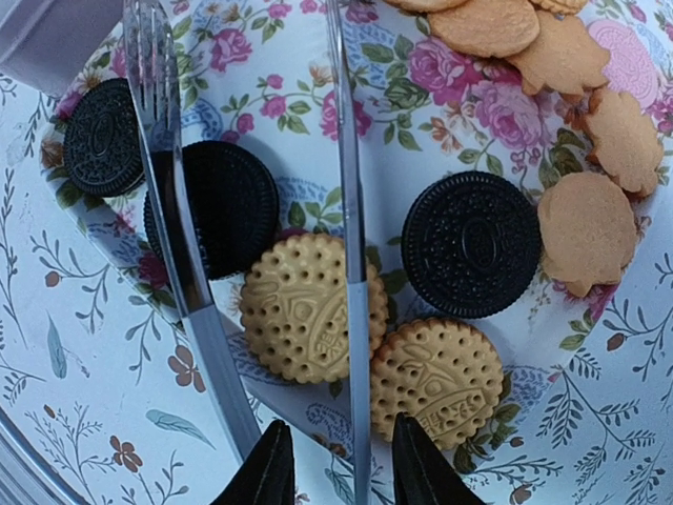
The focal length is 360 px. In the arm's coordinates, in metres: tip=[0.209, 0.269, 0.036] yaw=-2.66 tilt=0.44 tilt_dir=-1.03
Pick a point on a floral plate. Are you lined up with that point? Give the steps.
Floral plate: at (284, 138)
Spot straight below the gripper: (343, 402)
Offset right in the image ~ -0.018 m
Offset up in the image ~ 0.091 m
Image right, in the arm's axes = (cos(yaw), sin(yaw)) = (cos(-2.66), sin(-2.66)) = (-0.886, -0.463)
Image up, in the arm's axes = (-sin(yaw), cos(yaw)) = (0.463, -0.886)
Move = offset right * image right + offset up * image up = -0.018 * (-0.886, -0.463) + 0.091 * (0.463, -0.886) = (0.058, -0.072) m
Goal = tip + move = (0.209, 0.269) + (0.058, -0.072) = (0.267, 0.197) m
Length of the move = sqrt(0.058**2 + (-0.072)**2) = 0.092 m
Lined up (within 0.02 m)? 0.092 >= 0.02, so no
